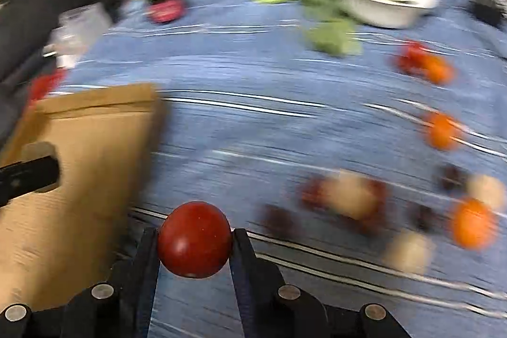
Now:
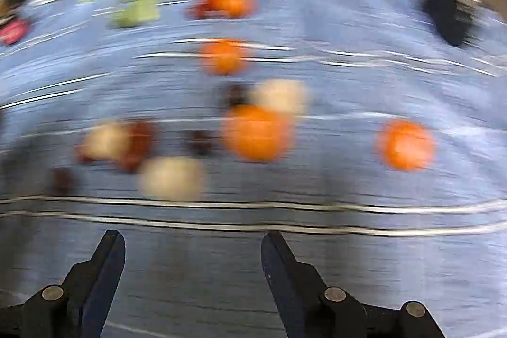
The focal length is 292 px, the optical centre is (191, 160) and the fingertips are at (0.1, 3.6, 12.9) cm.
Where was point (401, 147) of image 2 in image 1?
out of view
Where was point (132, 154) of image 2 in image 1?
[375, 217]
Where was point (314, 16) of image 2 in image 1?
[503, 110]
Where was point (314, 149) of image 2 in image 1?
[498, 245]
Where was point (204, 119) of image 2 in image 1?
[423, 192]
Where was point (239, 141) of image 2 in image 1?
[454, 225]
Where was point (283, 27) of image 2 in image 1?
[477, 112]
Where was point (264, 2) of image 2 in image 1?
[459, 75]
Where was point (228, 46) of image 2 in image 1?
[442, 121]
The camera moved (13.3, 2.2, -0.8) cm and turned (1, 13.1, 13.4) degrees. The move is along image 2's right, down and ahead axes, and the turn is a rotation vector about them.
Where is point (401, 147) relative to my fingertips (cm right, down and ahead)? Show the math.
Match in image 1: out of view, so can't triangulate
Estimated depth ≈ 14.8 cm
Right of the camera ≈ 13.2 cm
Down from the camera ≈ -0.8 cm
Offset = (right, down, depth) − fingertips = (13.2, -0.8, 14.8) − (0.1, 3.6, 12.9) = (13.1, -4.4, 1.9) cm
Between the fingers? no
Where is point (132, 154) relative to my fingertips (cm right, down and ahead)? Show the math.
Match in image 1: (375, 217)
Lens distortion: too large to triangulate
Estimated depth ≈ 19.9 cm
Right of the camera = (x − centre x) × depth ÷ focal length = (132 − 191) × 19.9 ÷ 292 = -4.0 cm
Down from the camera = (y − centre y) × depth ÷ focal length = (154 − 160) × 19.9 ÷ 292 = -0.4 cm
Offset = (right, down, depth) − fingertips = (-4.0, -0.4, 19.9) − (0.1, 3.6, 12.9) = (-4.1, -4.0, 7.0) cm
Between the fingers? no
